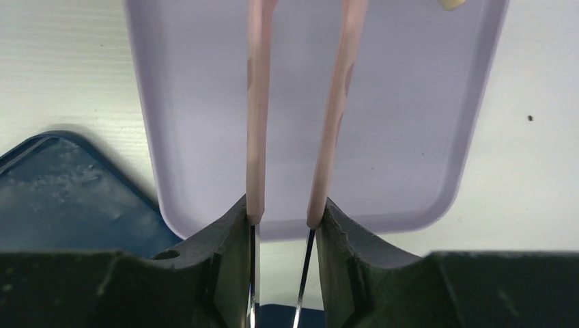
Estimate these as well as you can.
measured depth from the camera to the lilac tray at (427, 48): 0.19 m
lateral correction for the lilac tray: Right
